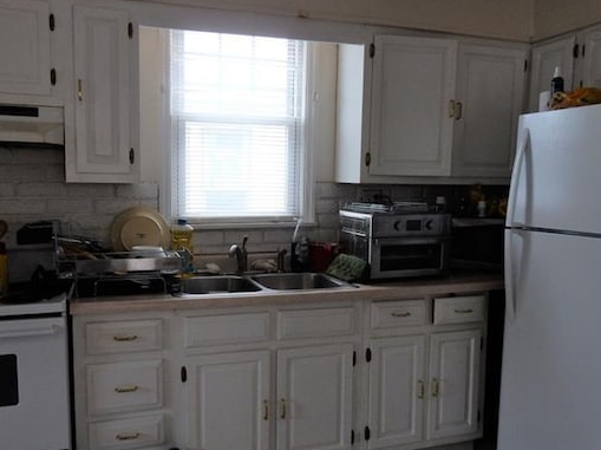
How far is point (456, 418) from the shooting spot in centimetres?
278

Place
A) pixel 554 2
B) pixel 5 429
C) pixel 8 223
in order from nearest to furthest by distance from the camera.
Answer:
pixel 5 429
pixel 8 223
pixel 554 2

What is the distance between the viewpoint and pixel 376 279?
2.71 metres

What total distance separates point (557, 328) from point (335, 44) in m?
1.81

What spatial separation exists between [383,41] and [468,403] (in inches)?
73.5

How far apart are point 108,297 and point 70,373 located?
13.1 inches

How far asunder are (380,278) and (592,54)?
4.97 feet

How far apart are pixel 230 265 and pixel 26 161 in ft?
3.68

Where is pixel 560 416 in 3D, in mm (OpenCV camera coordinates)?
(1070, 790, 2326)

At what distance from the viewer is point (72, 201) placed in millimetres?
2657

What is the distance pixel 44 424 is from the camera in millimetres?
2047

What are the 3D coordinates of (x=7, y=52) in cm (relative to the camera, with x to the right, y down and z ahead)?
(-121, -71, 226)

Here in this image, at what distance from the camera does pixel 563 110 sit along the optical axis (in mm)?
2291

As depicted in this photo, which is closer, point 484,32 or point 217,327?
point 217,327

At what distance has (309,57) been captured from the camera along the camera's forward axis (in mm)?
3119

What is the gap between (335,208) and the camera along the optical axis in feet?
10.6

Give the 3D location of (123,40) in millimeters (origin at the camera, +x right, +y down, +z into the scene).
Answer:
(-784, -814, 2449)

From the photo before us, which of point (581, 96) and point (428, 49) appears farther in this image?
point (428, 49)

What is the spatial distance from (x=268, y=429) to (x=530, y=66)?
7.83 feet

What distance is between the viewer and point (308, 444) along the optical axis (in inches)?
98.5

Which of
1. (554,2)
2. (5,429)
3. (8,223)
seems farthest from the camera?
(554,2)

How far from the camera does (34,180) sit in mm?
2585
